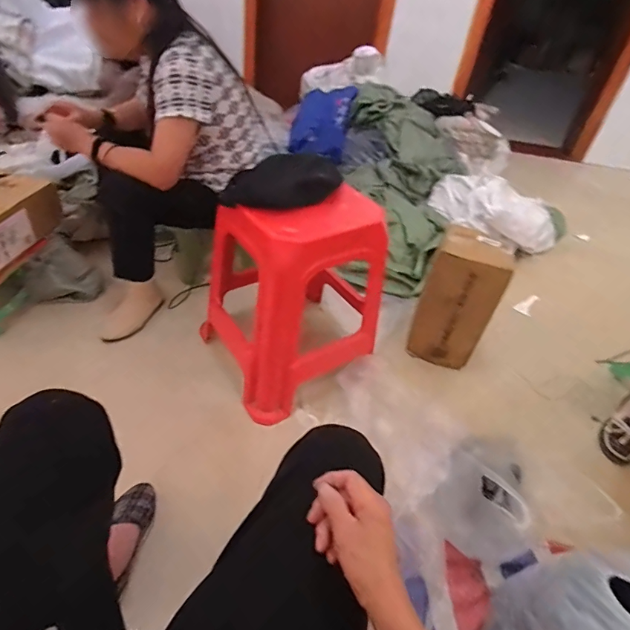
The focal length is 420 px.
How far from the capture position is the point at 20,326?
120.3 cm

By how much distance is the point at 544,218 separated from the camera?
5.881ft

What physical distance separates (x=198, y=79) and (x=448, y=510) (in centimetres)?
109.3

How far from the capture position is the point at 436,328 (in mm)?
1220

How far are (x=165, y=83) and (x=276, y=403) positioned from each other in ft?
2.67

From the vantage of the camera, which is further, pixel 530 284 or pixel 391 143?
pixel 391 143

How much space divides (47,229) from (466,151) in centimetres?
220.0

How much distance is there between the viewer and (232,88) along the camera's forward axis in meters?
1.07

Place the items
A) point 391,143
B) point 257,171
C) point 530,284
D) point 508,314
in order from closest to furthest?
point 257,171, point 508,314, point 530,284, point 391,143

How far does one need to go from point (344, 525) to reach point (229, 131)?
1.04m

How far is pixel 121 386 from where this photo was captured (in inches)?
45.88

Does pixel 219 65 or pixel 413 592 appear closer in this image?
pixel 413 592

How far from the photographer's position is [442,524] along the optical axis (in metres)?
0.85

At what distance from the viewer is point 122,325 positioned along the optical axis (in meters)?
1.26

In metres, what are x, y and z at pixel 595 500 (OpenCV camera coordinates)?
(0.552, 0.364, 0.888)

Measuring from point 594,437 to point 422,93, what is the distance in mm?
2060

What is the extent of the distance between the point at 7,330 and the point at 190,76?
0.89m

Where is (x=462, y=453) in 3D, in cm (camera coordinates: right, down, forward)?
(31.2, 29.3, 93.6)

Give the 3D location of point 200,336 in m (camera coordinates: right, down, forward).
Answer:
(-0.345, 0.062, 1.264)

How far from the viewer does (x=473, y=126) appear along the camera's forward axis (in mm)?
2443

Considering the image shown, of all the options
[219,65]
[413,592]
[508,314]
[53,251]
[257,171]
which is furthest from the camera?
[508,314]

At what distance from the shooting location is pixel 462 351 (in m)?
1.23

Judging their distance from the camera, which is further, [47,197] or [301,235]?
[47,197]
